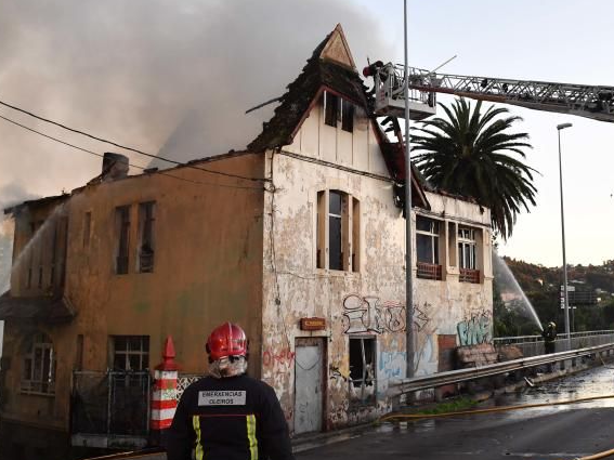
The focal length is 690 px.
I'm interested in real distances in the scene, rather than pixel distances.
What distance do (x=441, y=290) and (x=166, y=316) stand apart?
891 cm

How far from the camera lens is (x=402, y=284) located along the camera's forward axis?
1957 cm

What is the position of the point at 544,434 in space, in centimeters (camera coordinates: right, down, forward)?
(425, 367, 1198)

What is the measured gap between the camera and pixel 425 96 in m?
22.6

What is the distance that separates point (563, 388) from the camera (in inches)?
837

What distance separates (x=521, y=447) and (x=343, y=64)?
11.8 metres

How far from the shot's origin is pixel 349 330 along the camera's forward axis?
17.4 m

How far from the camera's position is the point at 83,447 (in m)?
17.5

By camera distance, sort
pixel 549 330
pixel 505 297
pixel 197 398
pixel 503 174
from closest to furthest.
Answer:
pixel 197 398, pixel 549 330, pixel 503 174, pixel 505 297

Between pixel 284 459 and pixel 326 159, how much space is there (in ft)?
45.5

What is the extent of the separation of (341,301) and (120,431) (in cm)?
584

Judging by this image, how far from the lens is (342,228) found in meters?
18.0

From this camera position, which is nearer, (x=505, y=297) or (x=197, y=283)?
(x=197, y=283)

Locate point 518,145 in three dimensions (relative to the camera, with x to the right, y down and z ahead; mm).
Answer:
(10888, -4362, 34300)

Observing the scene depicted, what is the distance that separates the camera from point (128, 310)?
18578 mm

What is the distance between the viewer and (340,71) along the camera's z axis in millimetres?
18563

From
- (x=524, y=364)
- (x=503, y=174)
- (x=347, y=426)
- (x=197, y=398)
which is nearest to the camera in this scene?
(x=197, y=398)

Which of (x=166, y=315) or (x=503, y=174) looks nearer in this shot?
(x=166, y=315)

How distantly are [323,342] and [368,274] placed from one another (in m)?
2.61

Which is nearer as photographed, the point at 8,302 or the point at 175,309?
the point at 175,309

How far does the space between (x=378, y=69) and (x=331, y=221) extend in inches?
217

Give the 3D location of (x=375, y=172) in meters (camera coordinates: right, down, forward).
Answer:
(1.92, -1.61, 19.03)

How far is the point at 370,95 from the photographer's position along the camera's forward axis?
20.3 meters
